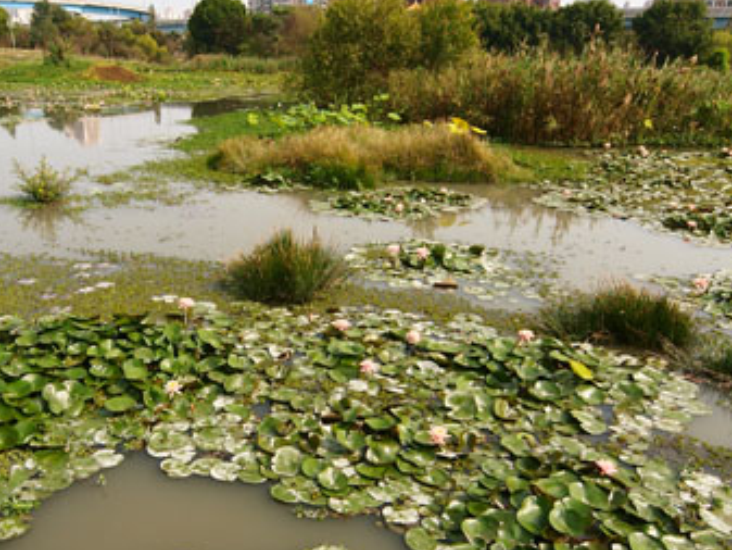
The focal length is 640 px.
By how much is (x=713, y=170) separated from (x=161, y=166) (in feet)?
26.4

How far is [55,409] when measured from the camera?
272 centimetres

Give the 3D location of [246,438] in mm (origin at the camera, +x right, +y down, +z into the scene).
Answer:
(-539, 733, 2716)

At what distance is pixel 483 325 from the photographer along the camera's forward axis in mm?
4247

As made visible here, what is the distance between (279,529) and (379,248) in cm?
398

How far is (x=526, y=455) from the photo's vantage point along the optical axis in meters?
2.71

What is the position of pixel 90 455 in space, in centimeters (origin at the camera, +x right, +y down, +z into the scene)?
(-118, 77, 249)

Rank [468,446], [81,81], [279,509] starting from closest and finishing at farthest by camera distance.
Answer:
[279,509]
[468,446]
[81,81]

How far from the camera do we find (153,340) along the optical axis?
11.0ft

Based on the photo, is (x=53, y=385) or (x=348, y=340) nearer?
(x=53, y=385)

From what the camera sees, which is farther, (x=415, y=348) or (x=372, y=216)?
(x=372, y=216)

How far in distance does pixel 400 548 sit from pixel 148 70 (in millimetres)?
38663

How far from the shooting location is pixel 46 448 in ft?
8.25

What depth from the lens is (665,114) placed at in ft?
42.3

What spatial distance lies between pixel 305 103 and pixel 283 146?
5.90m

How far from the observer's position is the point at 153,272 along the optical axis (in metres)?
4.89

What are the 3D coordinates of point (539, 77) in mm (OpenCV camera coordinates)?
(2812, -3189, 12169)

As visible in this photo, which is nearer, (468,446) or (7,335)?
(468,446)

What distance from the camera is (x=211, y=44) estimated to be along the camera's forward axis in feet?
155

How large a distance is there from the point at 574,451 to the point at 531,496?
457 millimetres

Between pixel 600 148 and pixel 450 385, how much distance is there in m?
9.93

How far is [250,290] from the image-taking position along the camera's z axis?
177 inches

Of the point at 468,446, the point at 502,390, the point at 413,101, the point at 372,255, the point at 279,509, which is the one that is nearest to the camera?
the point at 279,509
